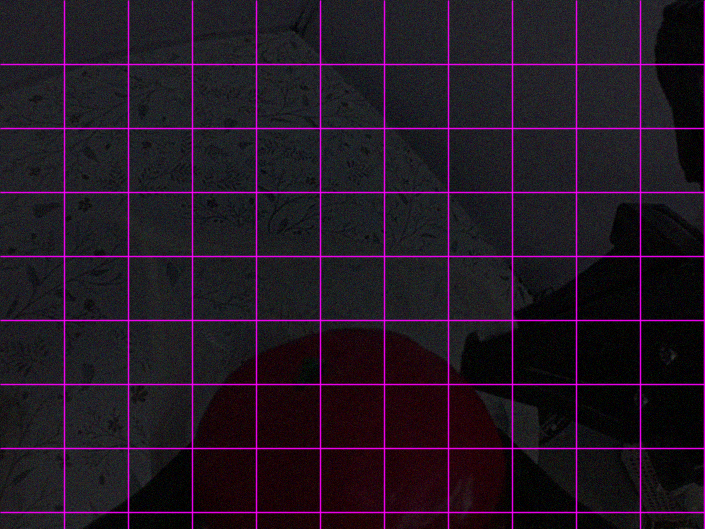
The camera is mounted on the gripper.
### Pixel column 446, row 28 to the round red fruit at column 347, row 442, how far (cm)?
~64.7 centimetres

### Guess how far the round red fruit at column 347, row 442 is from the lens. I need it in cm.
5.9 centimetres from the camera.

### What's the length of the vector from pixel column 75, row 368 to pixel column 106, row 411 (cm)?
Roughly 4.6 centimetres.

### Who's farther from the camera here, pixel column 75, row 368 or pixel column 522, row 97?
Pixel column 522, row 97 lies farther out.

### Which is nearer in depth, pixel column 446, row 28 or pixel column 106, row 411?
Pixel column 106, row 411, it seems.

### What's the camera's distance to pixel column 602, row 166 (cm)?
47.4 centimetres from the camera.

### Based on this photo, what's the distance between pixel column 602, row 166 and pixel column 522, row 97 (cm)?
About 16.4 centimetres.

